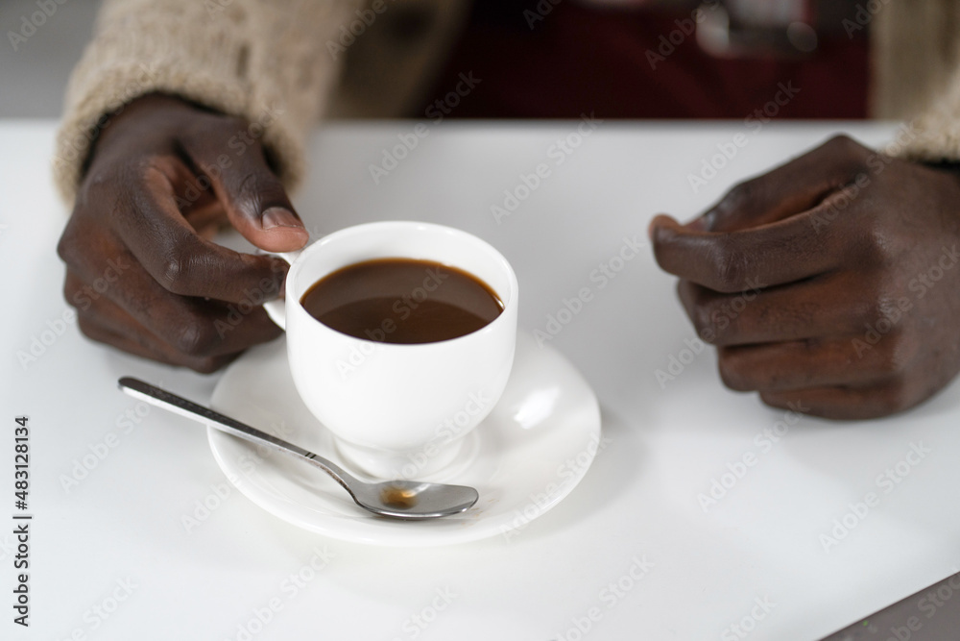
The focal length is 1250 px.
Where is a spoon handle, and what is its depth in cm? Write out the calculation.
Pixel: (228, 426)
Opposite edges: (119, 380), (355, 480)
Size in the image = sqrt((355 - 119)^2 + (480 - 380)^2) = 256 px
Physical size: about 9.3 cm
Depth = focal length * physical size / size in the image = 1250 * 9.3 / 256 = 45.4 cm
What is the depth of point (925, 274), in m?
0.503
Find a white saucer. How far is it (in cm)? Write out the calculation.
Pixel: (490, 461)
Opposite edges: (213, 453), (596, 450)
Size in the image = sqrt((596 - 213)^2 + (453 - 450)^2) = 383 px
Physical size: about 14.5 cm
Depth = focal length * physical size / size in the image = 1250 * 14.5 / 383 = 47.3 cm
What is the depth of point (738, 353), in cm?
51.2
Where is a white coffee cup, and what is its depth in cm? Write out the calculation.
Pixel: (395, 377)
Opposite edges: (385, 223), (410, 477)
Size in the image = sqrt((410 - 385)^2 + (477 - 223)^2) = 255 px
Physical size: about 9.1 cm
Depth = focal length * physical size / size in the image = 1250 * 9.1 / 255 = 44.6 cm
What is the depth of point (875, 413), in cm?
50.8
